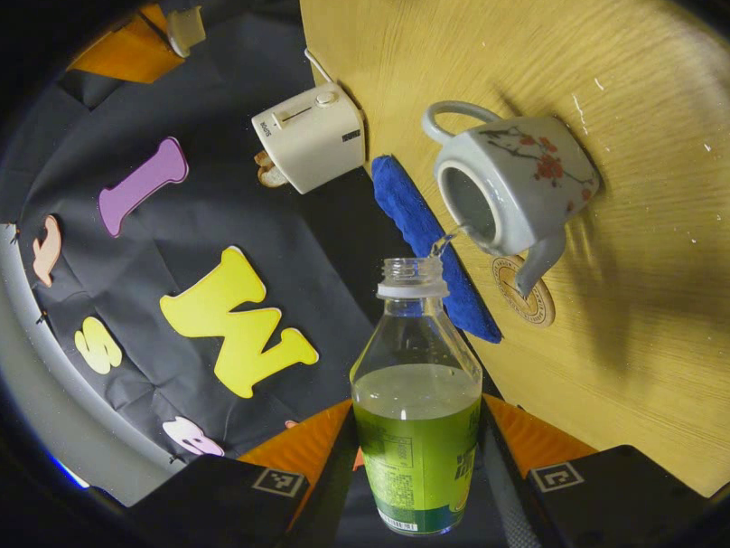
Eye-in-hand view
As seen in the photo, which lies farther from the camera: point column 203, row 203 or point column 451, row 392? Answer in JSON.
=> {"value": "point column 203, row 203"}
the camera and point column 203, row 404 more than 90 centimetres apart? Answer in JSON.
=> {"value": false}
How far is point column 295, row 210 from me, looking through this camera? In cm, please. Answer in JSON.
=> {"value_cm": 53.1}
From where this photo was taken, how far away is point column 254, row 108? In cm, please. Answer in JSON.
=> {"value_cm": 47.8}
